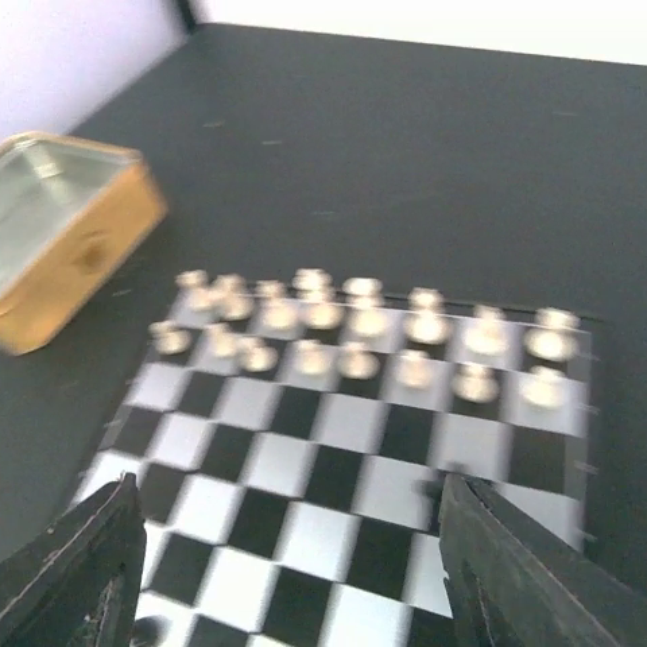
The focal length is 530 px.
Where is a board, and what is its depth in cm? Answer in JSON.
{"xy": [291, 522], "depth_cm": 26.4}
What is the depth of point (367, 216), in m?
0.407
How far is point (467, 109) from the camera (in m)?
0.458
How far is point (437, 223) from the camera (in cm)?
38.4
